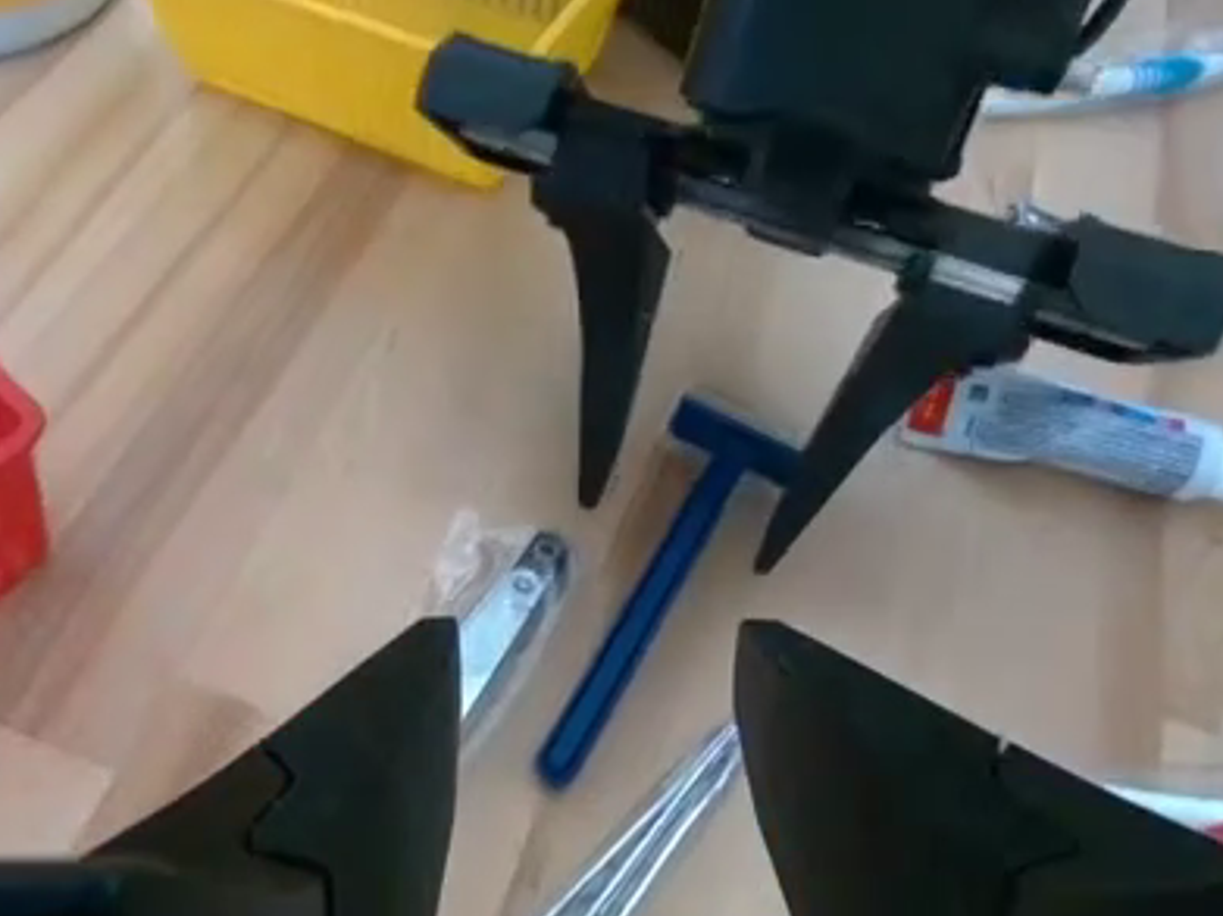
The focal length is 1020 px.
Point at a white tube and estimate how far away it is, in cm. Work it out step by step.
Pixel: (999, 414)
Opposite edges: (1092, 476), (1108, 399)
Span in pixels = sqrt((1108 - 1092)**2 + (476 - 399)**2) = 79 px
Physical span ~ 2.1 cm
Depth = focal length * physical span / span in pixels = 1020 * 2.1 / 79 = 27.1 cm
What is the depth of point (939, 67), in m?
0.167
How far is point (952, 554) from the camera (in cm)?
27.3
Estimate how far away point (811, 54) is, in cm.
17.2
